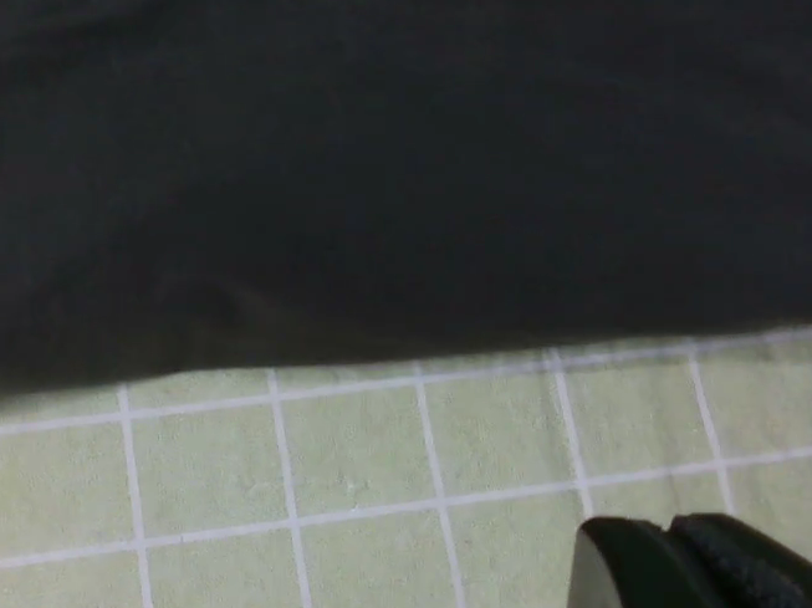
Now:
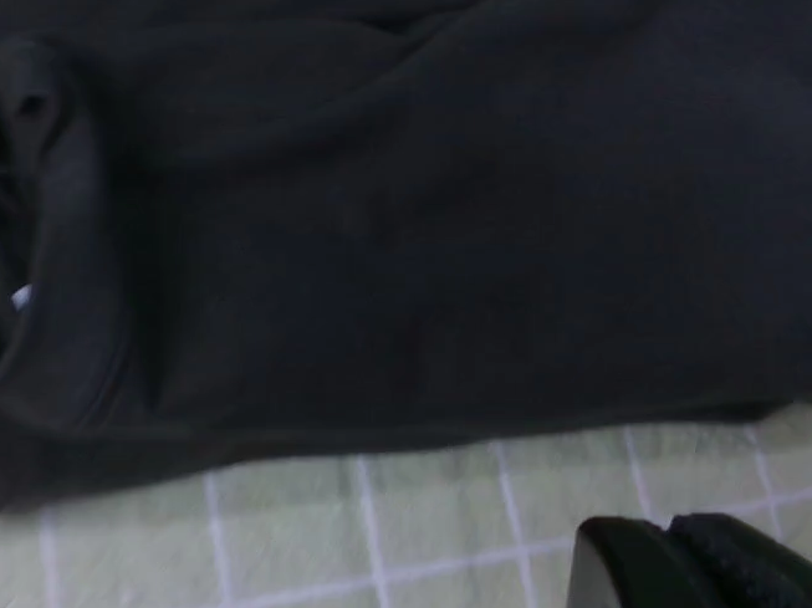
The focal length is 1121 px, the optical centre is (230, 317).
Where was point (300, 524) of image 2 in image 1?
[502, 434]
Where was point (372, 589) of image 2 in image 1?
[571, 494]
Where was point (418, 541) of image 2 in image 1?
[614, 453]
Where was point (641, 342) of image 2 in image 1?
out of view
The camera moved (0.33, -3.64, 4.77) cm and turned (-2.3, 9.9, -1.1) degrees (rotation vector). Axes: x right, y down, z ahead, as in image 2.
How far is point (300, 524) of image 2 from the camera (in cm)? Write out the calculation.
Match in image 1: (502, 434)
Lens distortion: small
With the camera's turn undone = (502, 434) rotated by (2.3, -9.9, 1.1) degrees = (301, 389)
Shift in y = 389 - 524 = -135 px
Pixels from centre = 389 - 317 = 72 px
Depth = (focal length * move down - pixels from centre * move ahead) / shift = (1121 * (-3.64) - 72 * 4.77) / (-135) = (-4080.44 - 343.44) / (-135) = -4423.88 / (-135) = 32.8 cm
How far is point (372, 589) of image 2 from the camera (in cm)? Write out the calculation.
Match in image 1: (571, 494)
Lens distortion: small
With the camera's turn undone = (571, 494) rotated by (2.3, -9.9, 1.1) degrees = (364, 447)
Shift in y = 447 - 589 = -142 px
Pixels from centre = 447 - 317 = 130 px
Depth = (focal length * move down - pixels from centre * move ahead) / shift = (1121 * (-3.64) - 130 * 4.77) / (-142) = (-4080.44 - 620.1) / (-142) = -4700.54 / (-142) = 33.1 cm
